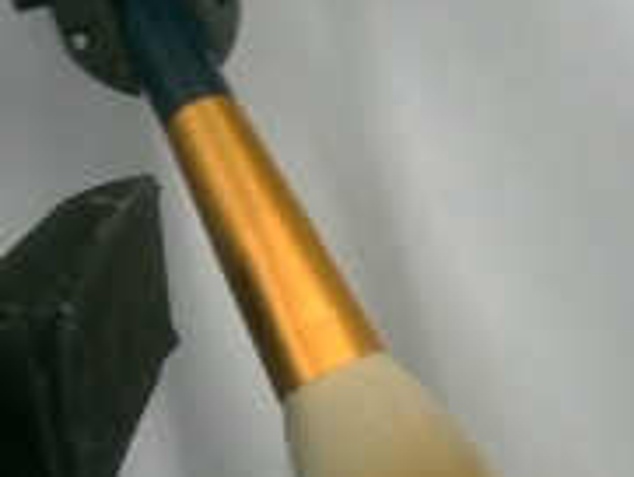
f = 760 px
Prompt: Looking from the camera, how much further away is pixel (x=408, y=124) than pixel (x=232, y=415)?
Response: 0.031 meters

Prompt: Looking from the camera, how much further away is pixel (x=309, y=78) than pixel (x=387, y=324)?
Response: 0.026 meters

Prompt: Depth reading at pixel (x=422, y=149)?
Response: 0.191 meters

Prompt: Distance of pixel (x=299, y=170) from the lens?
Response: 0.188 meters

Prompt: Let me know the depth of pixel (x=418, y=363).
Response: 0.169 meters

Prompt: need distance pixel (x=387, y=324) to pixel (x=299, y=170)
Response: 0.044 meters

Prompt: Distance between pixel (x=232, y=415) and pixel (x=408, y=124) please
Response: 0.084 meters

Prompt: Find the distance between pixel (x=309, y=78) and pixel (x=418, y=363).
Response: 0.079 meters

